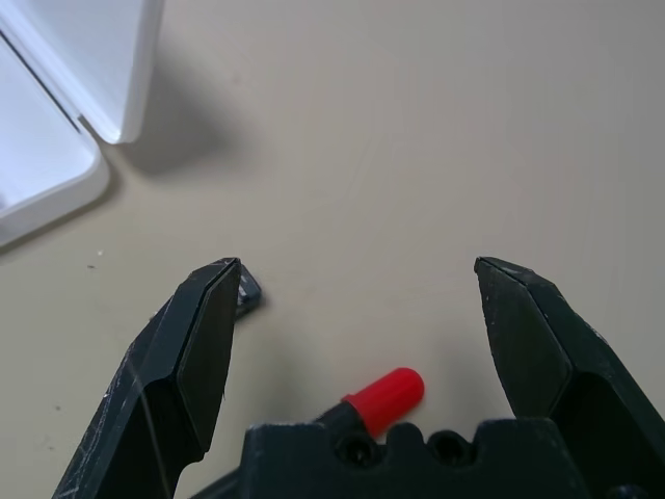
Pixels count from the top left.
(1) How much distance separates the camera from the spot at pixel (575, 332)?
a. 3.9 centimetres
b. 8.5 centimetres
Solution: b. 8.5 centimetres
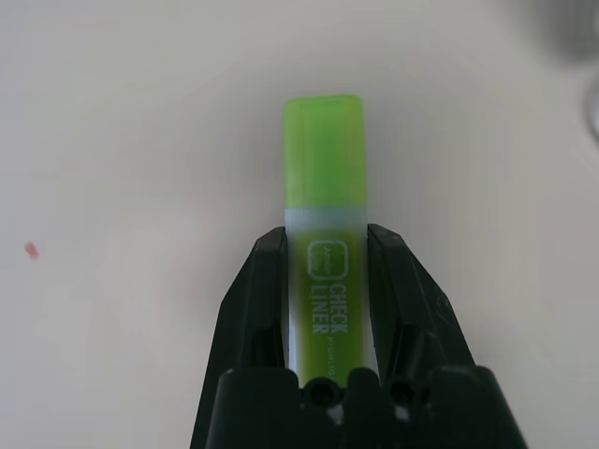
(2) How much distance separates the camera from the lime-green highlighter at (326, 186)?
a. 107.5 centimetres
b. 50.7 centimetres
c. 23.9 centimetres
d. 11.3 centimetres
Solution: d. 11.3 centimetres
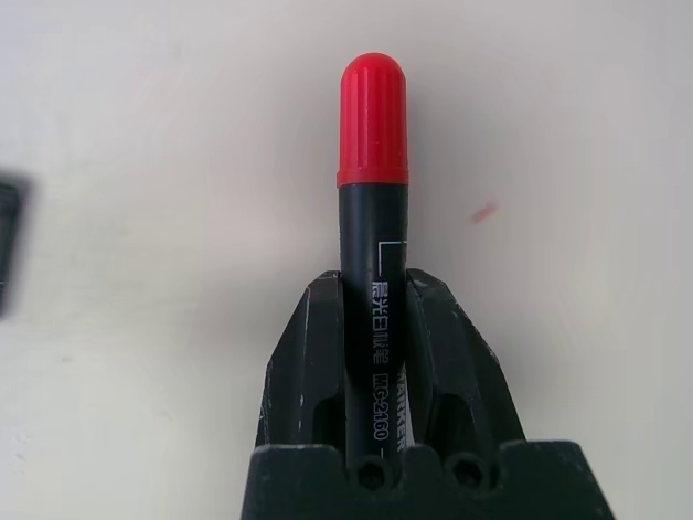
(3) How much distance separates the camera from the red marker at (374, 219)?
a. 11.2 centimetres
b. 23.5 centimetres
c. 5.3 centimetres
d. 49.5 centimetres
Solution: a. 11.2 centimetres
